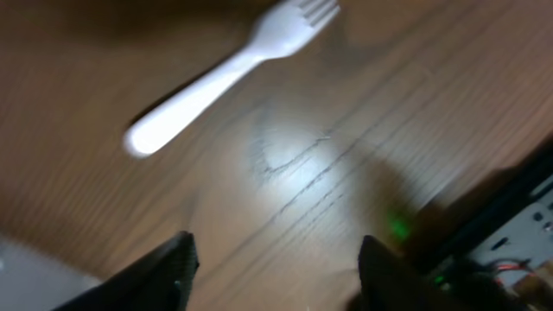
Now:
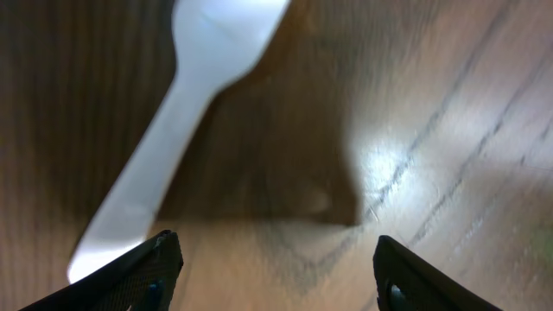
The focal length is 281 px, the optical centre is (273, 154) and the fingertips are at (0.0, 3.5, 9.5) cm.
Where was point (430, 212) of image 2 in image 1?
[337, 157]
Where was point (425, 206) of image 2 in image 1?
[336, 153]
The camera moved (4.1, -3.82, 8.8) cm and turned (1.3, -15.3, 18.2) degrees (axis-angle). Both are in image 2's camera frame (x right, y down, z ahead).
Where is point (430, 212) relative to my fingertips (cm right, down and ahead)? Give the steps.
Match in image 1: (337, 157)
Lens distortion: small
Without the rotation = (337, 157) rotated by (-1.3, 15.3, -18.2) degrees = (420, 129)
Disparity in y = 129 - 212 = -83 px
Pixels from centre = 129 - 154 = -25 px
Depth = (focal length · move down - pixels from centre · move ahead) / disparity = (281 · (-3.82) - (-25) · 8.8) / (-83) = (-1073.42 - (-220)) / (-83) = -853.42 / (-83) = 10.3 cm
Right of the camera = (x - centre x) · depth / focal length = (430 - 273) · 10.3 / 281 = 5.8 cm
Down from the camera = (y - centre y) · depth / focal length = (212 - 154) · 10.3 / 281 = 2.1 cm
Offset = (right, down, depth) - fingertips = (5.8, 2.1, 10.3) - (0.0, 3.5, 9.5) = (5.8, -1.4, 0.8) cm
Between the fingers? no
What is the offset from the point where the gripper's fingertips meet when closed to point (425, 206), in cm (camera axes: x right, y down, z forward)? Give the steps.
Match in image 1: (336, 153)
Lens distortion: small
Without the rotation = (336, 153) rotated by (-1.3, 15.3, -18.2) degrees = (418, 125)
Disparity in y = 125 - 206 = -81 px
Pixels from centre = 125 - 154 = -29 px
Depth = (focal length · move down - pixels from centre · move ahead) / disparity = (281 · (-3.82) - (-29) · 8.8) / (-81) = (-1073.42 - (-255.2)) / (-81) = -818.22 / (-81) = 10.1 cm
Right of the camera = (x - centre x) · depth / focal length = (425 - 273) · 10.1 / 281 = 5.5 cm
Down from the camera = (y - centre y) · depth / focal length = (206 - 154) · 10.1 / 281 = 1.9 cm
Offset = (right, down, depth) - fingertips = (5.5, 1.9, 10.1) - (0.0, 3.5, 9.5) = (5.5, -1.6, 0.6) cm
Between the fingers? no
